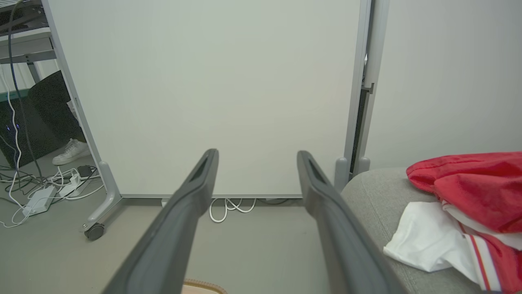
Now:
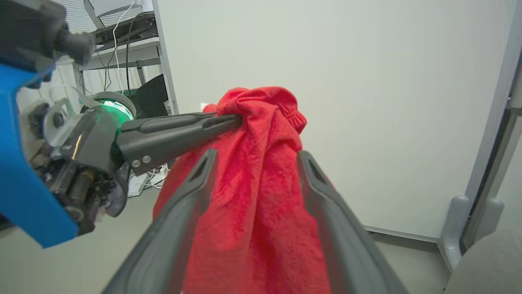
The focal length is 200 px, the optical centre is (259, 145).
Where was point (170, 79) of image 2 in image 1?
[68, 74]
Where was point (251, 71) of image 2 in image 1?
[159, 63]
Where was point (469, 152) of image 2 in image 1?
[342, 124]
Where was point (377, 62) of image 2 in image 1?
[268, 56]
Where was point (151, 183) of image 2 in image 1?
[61, 195]
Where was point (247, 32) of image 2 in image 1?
[150, 25]
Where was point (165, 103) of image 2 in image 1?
[69, 103]
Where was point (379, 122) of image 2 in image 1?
[276, 106]
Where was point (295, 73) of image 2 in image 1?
[202, 65]
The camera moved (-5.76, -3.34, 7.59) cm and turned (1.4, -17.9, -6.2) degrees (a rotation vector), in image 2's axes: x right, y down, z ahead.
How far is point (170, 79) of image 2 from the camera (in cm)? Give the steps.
Same point in image 1: (68, 74)
Lens distortion: too large to triangulate
Depth by eye ≈ 77.9 cm
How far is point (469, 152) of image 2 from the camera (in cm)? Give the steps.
Same point in image 1: (342, 124)
Lens distortion: too large to triangulate
Depth by eye ≈ 49.0 cm
